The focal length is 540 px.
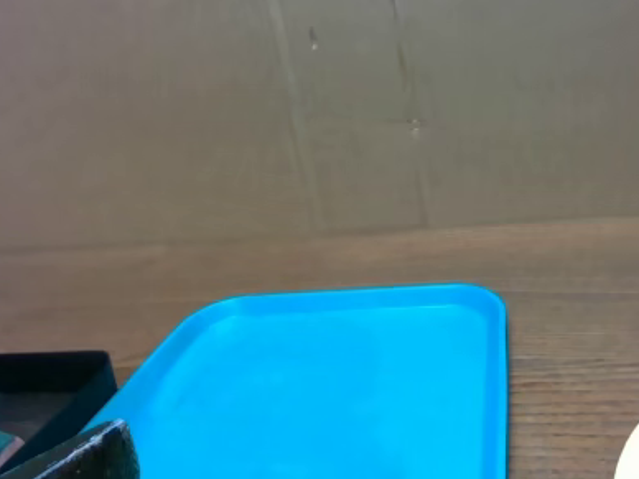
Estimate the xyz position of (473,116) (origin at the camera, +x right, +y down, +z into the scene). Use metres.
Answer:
(0.169, -0.135, 0.571)

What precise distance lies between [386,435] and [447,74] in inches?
15.35

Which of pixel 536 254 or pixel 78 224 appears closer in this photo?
pixel 536 254

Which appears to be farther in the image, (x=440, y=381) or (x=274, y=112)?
(x=274, y=112)

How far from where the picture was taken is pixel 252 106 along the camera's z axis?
2.199 ft

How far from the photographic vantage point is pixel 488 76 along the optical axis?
0.549m

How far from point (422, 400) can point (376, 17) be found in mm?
407

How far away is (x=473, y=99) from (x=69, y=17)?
0.514 m

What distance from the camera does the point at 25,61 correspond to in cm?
77.2

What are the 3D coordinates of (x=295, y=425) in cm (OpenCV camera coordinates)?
(-1.6, 12.9, 37.1)

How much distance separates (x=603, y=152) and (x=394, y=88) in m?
0.236

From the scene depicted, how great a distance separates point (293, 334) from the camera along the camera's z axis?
48.2 cm

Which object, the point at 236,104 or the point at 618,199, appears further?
the point at 236,104

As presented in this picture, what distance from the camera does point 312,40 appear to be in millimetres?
608

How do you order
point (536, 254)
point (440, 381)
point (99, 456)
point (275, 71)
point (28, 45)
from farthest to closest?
1. point (28, 45)
2. point (275, 71)
3. point (536, 254)
4. point (440, 381)
5. point (99, 456)

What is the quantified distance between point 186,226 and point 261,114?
21.3 centimetres

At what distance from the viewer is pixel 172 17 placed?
0.662 meters

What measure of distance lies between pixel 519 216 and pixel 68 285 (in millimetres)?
581

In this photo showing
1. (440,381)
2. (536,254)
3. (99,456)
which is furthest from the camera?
(536,254)

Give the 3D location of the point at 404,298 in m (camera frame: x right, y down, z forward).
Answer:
(0.079, 0.055, 0.484)

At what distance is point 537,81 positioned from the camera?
20.93 inches

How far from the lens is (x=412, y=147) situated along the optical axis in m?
0.612

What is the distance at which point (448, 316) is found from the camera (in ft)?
1.466
